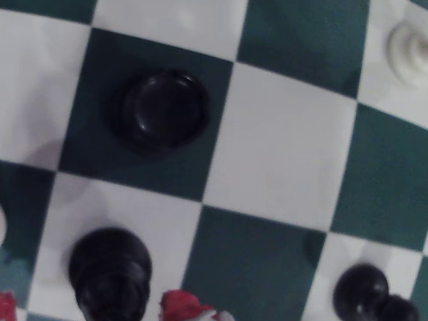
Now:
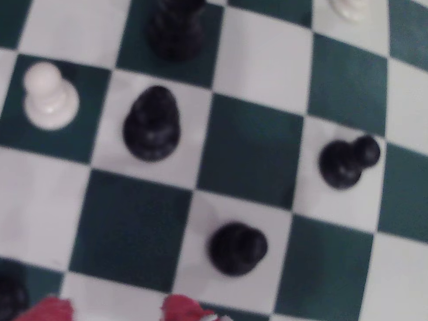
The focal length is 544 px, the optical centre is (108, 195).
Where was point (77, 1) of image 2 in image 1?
[2, 54]
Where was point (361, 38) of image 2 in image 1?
[418, 110]
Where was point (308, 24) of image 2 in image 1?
[352, 91]
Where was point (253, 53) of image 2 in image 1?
[269, 141]
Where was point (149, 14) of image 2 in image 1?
[114, 76]
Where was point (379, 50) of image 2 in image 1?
out of view
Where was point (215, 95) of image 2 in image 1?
[207, 211]
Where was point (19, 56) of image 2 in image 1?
out of view
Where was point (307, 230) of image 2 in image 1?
out of view
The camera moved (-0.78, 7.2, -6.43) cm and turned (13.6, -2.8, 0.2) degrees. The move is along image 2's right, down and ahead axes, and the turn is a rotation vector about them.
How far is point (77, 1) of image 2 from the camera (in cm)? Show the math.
Same point in image 1: (2, 54)
Lens distortion: too large to triangulate
Estimated depth ≈ 19.9 cm
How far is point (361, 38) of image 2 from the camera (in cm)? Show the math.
Same point in image 1: (418, 110)
Lens distortion: too large to triangulate
Estimated depth ≈ 19.5 cm
